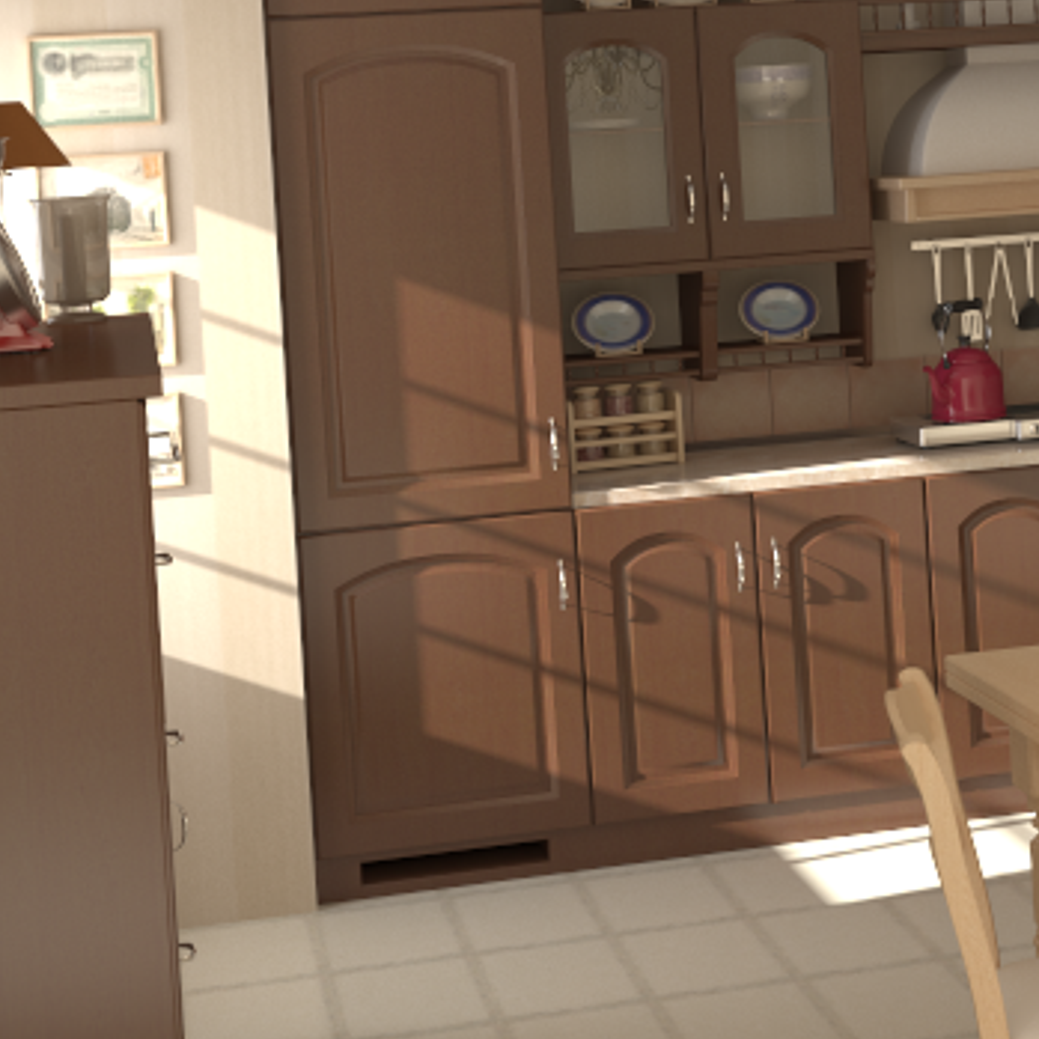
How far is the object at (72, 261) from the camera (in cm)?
467.9
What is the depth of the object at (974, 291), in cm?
666.0
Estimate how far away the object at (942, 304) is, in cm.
663.7
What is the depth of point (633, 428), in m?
6.22
